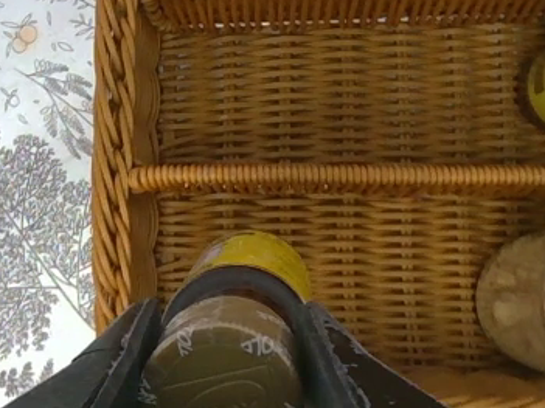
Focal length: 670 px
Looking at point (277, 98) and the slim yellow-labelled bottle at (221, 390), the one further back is point (277, 98).
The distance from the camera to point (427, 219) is 333 mm.
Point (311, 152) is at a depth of 337 mm.
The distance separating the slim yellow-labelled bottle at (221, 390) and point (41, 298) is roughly 280 mm.
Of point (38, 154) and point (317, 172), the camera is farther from point (38, 154).
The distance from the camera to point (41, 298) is 343 mm.
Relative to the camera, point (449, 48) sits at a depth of 340 mm.
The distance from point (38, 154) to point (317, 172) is 158 mm.
